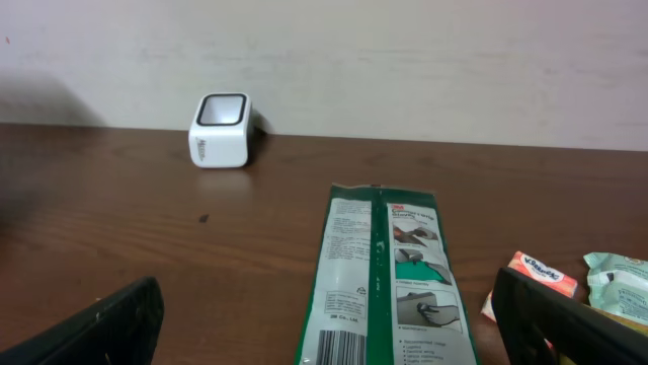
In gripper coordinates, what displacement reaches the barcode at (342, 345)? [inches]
right 0.6 in, then down 5.6 in, then forward 3.9 in

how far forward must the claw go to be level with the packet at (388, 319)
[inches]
around 4.9 in

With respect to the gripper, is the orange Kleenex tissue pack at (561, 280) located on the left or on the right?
right

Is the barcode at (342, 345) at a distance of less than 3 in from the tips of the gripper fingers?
no

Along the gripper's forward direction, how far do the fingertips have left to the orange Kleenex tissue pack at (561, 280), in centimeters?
around 15.2 cm

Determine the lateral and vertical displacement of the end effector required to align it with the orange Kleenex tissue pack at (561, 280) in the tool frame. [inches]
right 8.2 in, then down 4.9 in

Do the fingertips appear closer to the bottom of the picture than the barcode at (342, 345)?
no

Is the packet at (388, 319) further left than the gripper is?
no

